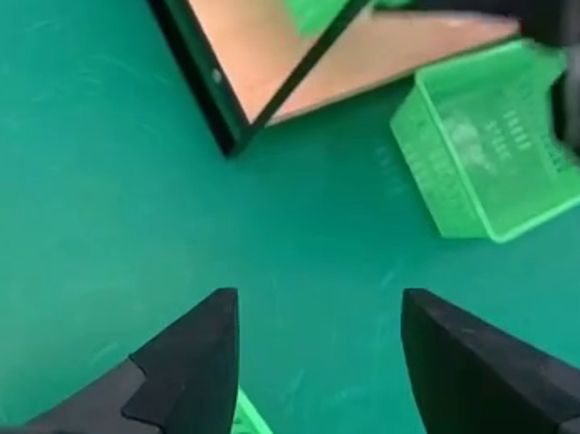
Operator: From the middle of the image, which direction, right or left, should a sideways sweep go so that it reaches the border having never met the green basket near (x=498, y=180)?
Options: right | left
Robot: left
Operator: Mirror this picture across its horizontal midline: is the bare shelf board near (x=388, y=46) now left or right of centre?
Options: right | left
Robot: right
